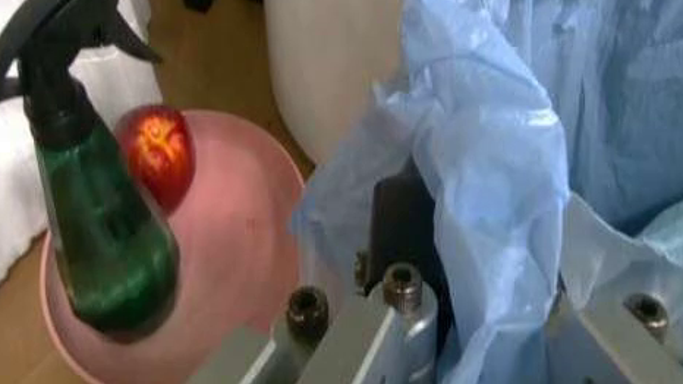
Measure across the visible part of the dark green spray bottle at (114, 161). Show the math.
Actual size ≈ 19.0 cm
Opposite edges: (24, 3), (177, 270)
Size in pixels = √((177 - 24)² + (270 - 3)²) = 308 px
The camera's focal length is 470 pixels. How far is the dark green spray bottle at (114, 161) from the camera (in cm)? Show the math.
Distance = focal length × actual size / size in pixels = 470 × 19.0 / 308 = 29.0 cm
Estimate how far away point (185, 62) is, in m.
0.520
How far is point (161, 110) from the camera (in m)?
0.392
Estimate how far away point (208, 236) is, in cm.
42.6
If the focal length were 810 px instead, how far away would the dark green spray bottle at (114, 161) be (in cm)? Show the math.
Distance = focal length × actual size / size in pixels = 810 × 19.0 / 308 = 50.0 cm
